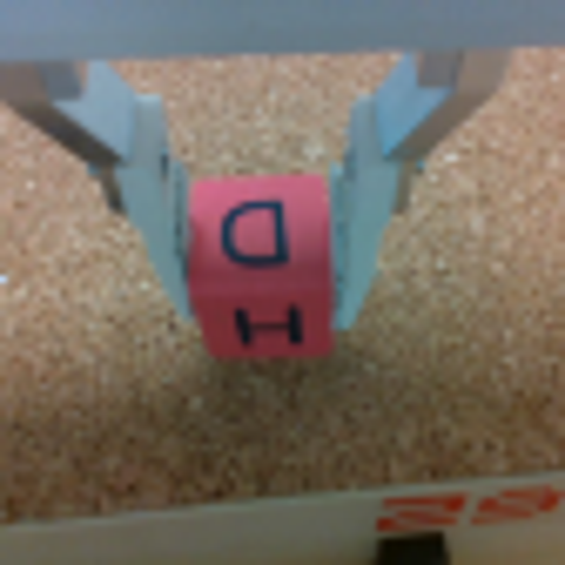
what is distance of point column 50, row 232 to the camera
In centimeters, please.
24.7

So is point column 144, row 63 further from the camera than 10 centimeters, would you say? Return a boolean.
true

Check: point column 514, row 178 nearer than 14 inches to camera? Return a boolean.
true

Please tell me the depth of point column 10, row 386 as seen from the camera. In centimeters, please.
21.1

